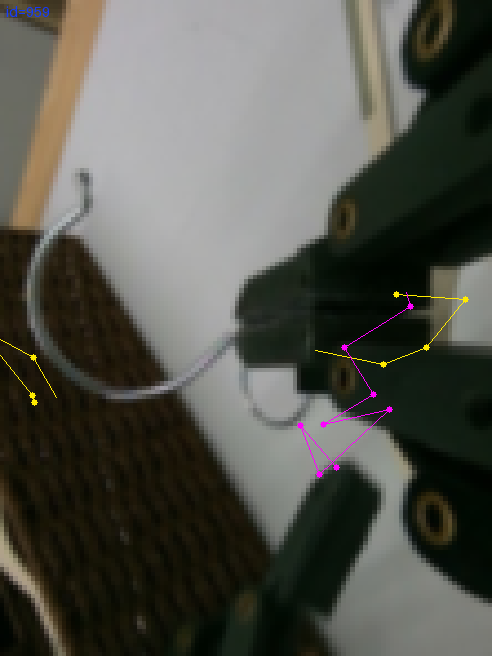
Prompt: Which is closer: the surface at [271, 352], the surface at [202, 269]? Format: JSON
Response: {"answer": "surface at [271, 352]"}

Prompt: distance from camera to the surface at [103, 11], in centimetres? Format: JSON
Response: {"answer_cm": 32.8}

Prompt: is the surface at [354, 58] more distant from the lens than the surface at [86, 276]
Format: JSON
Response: {"answer": false}

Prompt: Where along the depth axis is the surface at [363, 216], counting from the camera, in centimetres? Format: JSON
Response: {"answer_cm": 6.8}

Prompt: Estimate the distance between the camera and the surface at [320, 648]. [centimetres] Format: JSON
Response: {"answer_cm": 22.5}

